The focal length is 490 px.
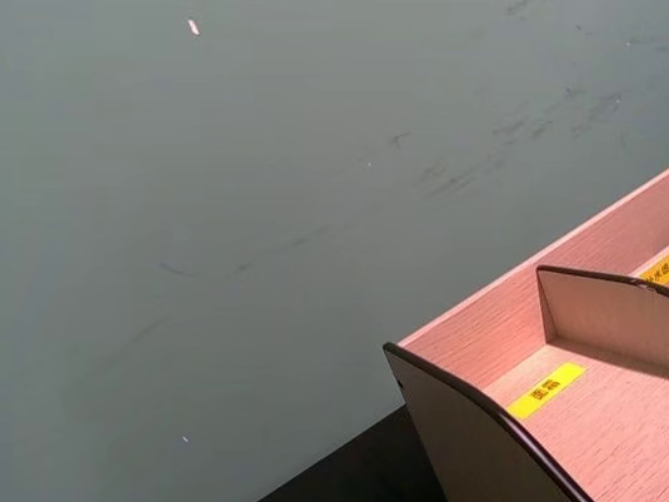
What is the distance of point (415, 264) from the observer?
1.425ft

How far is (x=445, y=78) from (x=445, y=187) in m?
0.091

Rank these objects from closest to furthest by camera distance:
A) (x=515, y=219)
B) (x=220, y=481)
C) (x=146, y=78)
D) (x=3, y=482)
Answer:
(x=146, y=78) < (x=3, y=482) < (x=220, y=481) < (x=515, y=219)

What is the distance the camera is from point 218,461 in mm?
415

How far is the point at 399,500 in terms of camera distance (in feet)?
1.181

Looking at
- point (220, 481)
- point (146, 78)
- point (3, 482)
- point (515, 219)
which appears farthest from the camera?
point (515, 219)

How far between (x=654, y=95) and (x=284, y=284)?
16.13 inches

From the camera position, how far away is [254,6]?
34.6cm

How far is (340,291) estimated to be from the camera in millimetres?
417

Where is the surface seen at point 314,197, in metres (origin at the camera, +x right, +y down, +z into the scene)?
(-0.016, -0.043, 0.392)

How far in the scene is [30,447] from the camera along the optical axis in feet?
1.195

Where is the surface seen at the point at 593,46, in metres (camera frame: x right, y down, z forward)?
(0.239, -0.189, 0.446)

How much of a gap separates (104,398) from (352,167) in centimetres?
26.0

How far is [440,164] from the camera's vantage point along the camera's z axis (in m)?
0.422

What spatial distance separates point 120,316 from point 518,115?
371 millimetres

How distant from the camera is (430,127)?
0.411 m

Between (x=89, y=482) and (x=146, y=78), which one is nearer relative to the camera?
(x=146, y=78)

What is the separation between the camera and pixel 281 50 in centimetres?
35.9

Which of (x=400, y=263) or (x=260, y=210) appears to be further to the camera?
(x=400, y=263)

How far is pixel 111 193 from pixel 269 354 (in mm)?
175

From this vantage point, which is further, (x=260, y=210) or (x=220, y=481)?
(x=220, y=481)

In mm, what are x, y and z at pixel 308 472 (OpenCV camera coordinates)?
(-22, 186, 419)

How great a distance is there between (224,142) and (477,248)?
0.797 ft
